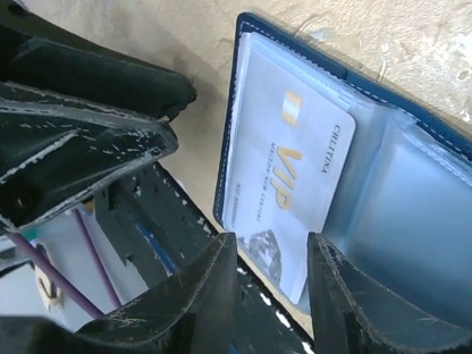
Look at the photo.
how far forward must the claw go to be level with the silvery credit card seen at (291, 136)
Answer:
About 3.0 cm
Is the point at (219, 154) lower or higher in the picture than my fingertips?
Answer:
Higher
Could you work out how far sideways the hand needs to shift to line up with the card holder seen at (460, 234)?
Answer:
Right 4.7 cm
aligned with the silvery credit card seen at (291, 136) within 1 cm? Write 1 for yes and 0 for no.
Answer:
0
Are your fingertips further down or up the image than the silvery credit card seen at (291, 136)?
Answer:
Down
